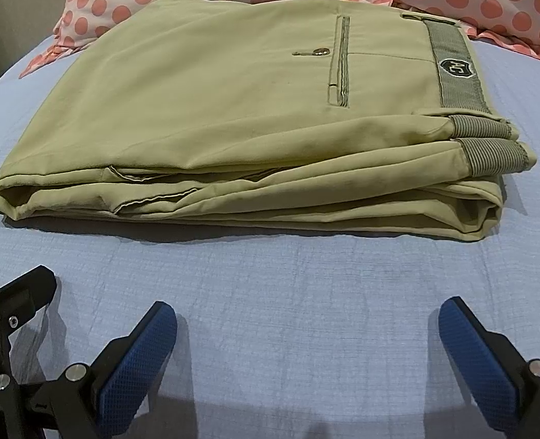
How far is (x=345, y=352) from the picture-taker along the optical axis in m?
0.10

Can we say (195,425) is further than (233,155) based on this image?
No

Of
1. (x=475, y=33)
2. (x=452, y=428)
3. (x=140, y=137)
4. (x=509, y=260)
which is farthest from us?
(x=475, y=33)

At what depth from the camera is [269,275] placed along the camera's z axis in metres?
0.13

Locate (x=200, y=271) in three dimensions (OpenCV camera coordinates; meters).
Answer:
(-0.030, 0.022, 0.131)

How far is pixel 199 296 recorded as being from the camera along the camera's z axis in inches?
4.91

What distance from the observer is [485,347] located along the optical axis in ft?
0.22

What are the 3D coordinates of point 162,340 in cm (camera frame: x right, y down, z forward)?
(-3.8, 4.2, 10.0)

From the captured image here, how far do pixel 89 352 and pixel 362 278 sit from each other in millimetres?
122

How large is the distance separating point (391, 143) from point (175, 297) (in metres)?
0.11

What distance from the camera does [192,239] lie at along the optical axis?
0.463 ft

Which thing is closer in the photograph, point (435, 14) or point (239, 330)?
point (239, 330)

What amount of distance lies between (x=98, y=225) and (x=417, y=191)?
157 mm

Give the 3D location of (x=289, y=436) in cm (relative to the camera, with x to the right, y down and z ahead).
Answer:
(0.4, 7.4, 9.0)

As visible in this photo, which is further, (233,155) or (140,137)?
(140,137)

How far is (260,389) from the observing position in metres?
0.10

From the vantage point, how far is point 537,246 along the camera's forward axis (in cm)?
11.2

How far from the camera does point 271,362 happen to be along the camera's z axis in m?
0.11

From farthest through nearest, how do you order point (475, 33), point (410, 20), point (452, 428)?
point (475, 33)
point (410, 20)
point (452, 428)

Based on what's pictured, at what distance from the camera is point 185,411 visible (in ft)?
0.32

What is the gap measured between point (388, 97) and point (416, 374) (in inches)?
5.36

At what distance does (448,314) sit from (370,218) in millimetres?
52

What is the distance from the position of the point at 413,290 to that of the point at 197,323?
8.6cm
